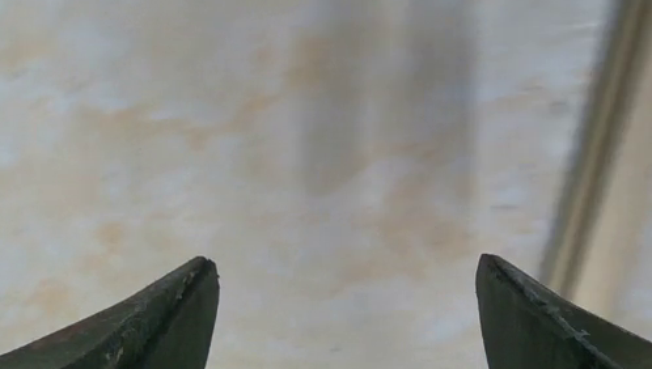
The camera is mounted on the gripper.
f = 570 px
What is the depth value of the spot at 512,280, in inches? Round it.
5 in
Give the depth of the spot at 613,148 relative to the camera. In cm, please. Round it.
19 cm
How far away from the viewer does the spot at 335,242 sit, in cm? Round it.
22 cm
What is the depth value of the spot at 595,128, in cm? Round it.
19 cm
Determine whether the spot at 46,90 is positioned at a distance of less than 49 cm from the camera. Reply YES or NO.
YES
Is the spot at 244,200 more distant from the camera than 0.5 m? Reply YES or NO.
NO
